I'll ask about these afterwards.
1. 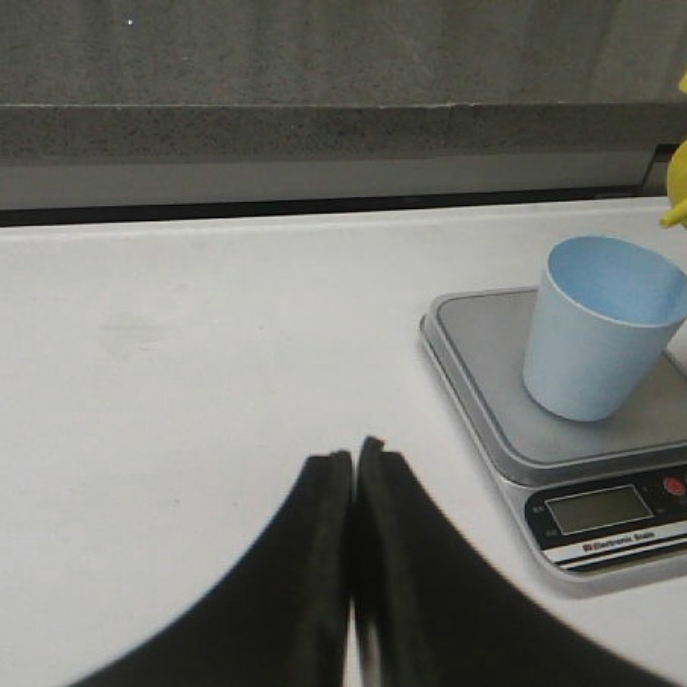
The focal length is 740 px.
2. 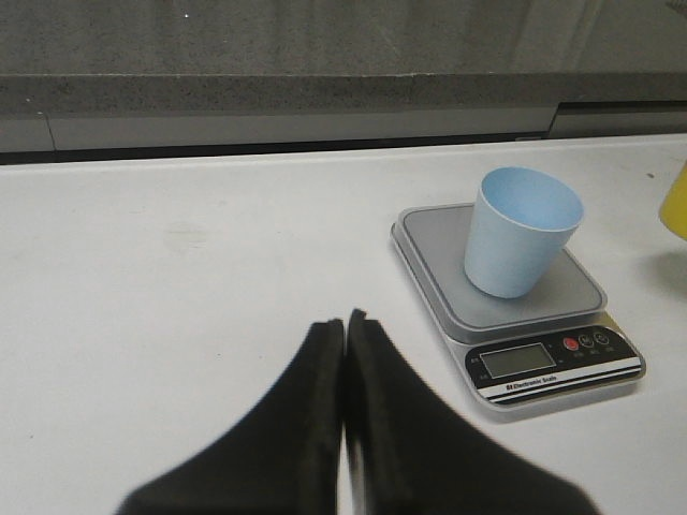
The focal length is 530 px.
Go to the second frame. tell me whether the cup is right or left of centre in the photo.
right
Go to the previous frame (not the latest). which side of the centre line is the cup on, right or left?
right
